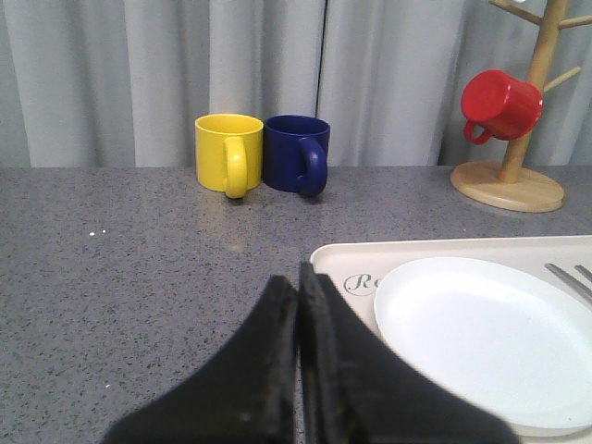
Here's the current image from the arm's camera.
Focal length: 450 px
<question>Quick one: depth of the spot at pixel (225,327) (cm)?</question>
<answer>Roughly 36.5 centimeters.</answer>
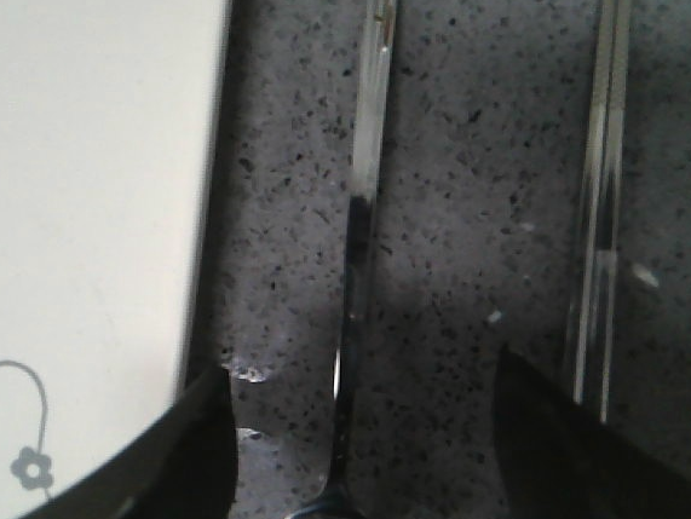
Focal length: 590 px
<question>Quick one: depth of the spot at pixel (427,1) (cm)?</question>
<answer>Roughly 15.6 centimeters.</answer>
